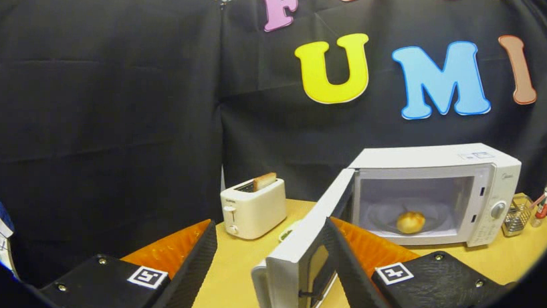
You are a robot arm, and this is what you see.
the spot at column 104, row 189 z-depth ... 0.611 metres
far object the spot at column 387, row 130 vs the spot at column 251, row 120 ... the spot at column 251, row 120
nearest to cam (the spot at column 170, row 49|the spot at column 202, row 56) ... the spot at column 170, row 49
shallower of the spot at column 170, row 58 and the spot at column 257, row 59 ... the spot at column 170, row 58
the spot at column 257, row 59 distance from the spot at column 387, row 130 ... 0.692 metres
